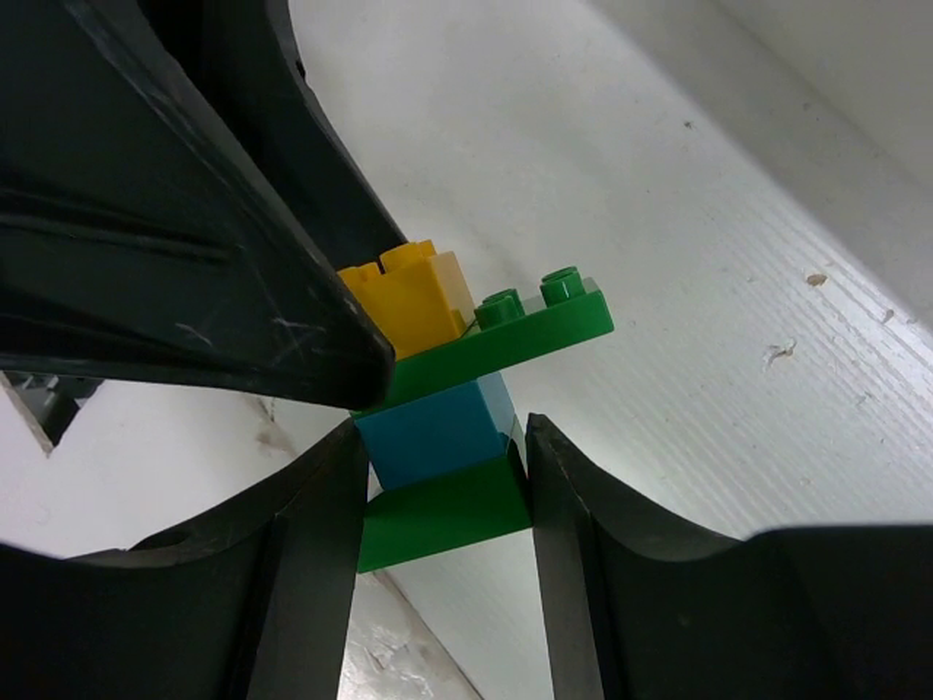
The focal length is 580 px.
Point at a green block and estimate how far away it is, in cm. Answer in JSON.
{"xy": [474, 503], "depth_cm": 13.2}
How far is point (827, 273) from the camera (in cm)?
19.3
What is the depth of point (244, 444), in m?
0.277
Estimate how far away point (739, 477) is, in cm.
20.6
